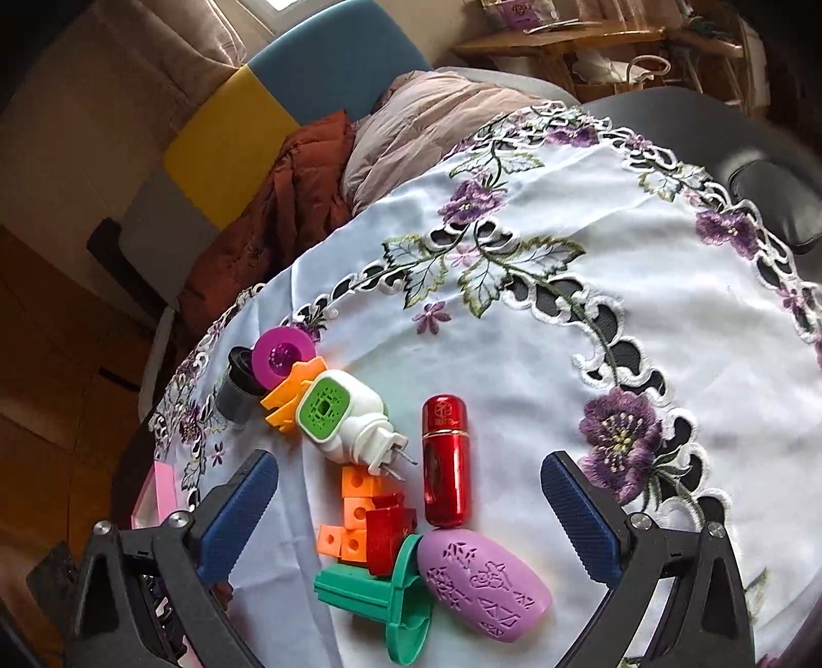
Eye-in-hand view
<question>If a fog effect that thickens with distance were added to this image, which of the purple spool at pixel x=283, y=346 or the red cylinder at pixel x=446, y=458 would look more washed out?</question>
<answer>the purple spool</answer>
<question>In a depth visualization where nearer surfaces are drawn brighter, which would appear darker, the red cylinder at pixel x=446, y=458 or the purple spool?</question>
<answer>the purple spool</answer>
<question>Sweeping your eyes across the image from left to right, which do you reach first, the red cylinder at pixel x=446, y=458 or the purple spool?</question>
<answer>the purple spool</answer>
<question>After rotating the picture half a turn, is the red cylinder at pixel x=446, y=458 on the right or left of the purple spool?</question>
<answer>left</answer>
